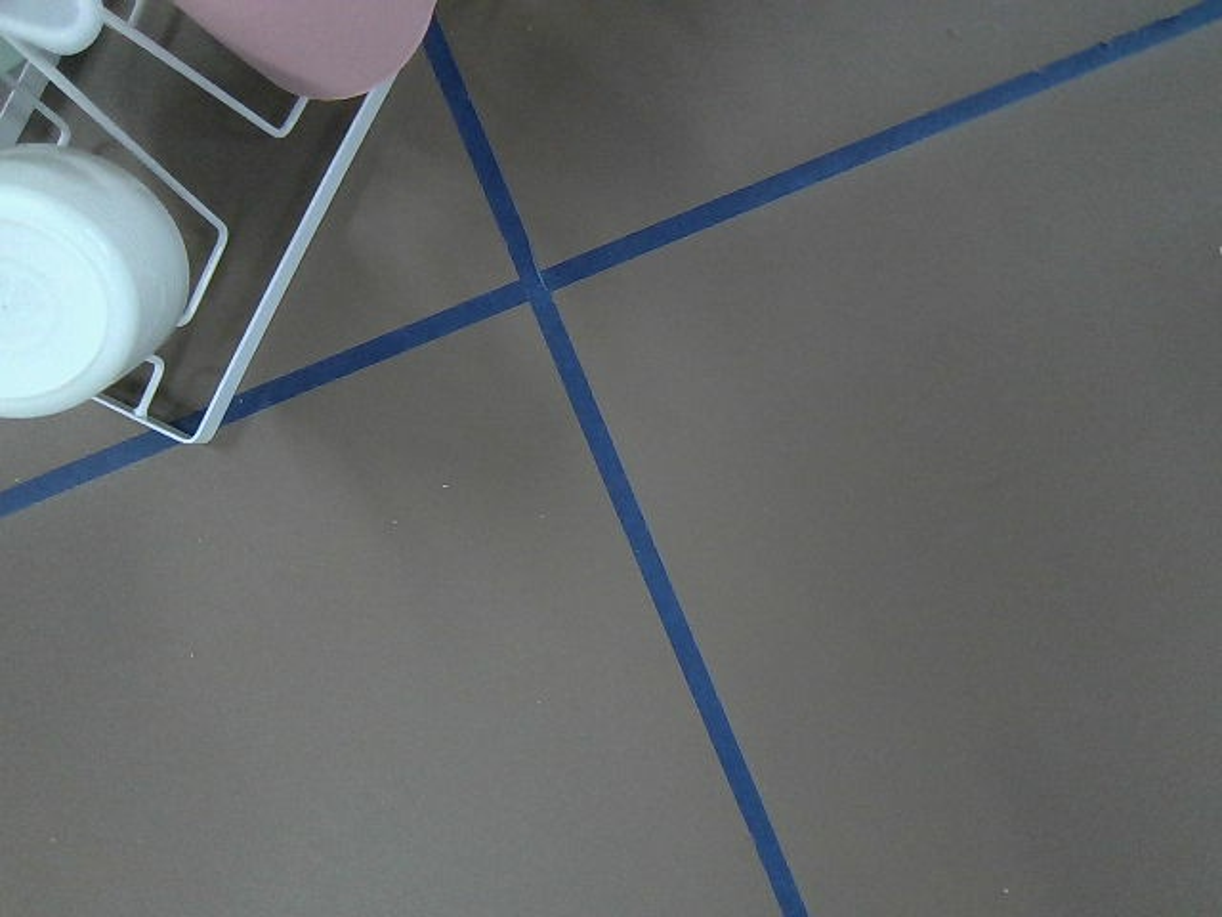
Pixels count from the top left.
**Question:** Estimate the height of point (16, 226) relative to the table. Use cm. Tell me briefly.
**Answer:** It's 16.3 cm up.

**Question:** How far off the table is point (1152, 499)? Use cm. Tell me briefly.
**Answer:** Its height is 0.0 cm.

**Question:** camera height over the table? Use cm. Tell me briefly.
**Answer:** It's 38.2 cm up.

